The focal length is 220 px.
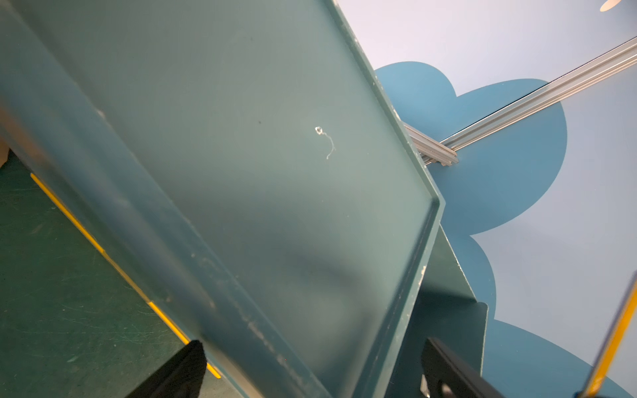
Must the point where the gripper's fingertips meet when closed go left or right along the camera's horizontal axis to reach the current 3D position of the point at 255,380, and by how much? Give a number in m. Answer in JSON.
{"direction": "left", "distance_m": 0.021}

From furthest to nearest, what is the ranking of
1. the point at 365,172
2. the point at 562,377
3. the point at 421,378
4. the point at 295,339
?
the point at 562,377 > the point at 421,378 > the point at 365,172 > the point at 295,339

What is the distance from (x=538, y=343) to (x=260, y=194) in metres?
0.790

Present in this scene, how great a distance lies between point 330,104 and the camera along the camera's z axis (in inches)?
5.45

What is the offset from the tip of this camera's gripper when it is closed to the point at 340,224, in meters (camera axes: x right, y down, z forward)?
(0.013, -0.040, 0.026)

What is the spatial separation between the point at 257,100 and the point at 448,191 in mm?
728

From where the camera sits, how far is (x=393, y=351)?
0.109 meters

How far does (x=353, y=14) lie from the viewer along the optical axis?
0.332 meters

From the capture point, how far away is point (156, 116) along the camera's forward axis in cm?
7.7

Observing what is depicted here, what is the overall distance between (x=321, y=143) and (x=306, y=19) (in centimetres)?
8.0

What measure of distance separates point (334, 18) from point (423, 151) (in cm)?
56.2

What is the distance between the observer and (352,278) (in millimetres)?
117

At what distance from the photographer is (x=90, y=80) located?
67 millimetres

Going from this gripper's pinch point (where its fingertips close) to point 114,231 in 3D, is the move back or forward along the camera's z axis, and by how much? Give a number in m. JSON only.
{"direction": "back", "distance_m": 0.030}

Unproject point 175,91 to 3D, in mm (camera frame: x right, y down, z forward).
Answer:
(-53, -40, 83)

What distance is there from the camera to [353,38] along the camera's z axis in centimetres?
16.3

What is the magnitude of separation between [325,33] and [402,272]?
0.516ft

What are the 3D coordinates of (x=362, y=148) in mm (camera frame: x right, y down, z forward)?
(30, -35, 149)

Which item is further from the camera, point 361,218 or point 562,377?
point 562,377

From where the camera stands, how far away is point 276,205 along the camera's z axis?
3.93 inches

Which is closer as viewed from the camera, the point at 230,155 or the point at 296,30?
the point at 230,155

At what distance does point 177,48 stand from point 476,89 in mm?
607

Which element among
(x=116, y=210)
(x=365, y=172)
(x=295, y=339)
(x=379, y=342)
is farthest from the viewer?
(x=365, y=172)

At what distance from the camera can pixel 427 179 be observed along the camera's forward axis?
0.621ft

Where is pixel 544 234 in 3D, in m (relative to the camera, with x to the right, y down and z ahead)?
(0.546, 0.067, 0.532)

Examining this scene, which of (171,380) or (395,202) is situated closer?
(171,380)

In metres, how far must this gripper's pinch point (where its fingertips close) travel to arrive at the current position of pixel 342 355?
0.019
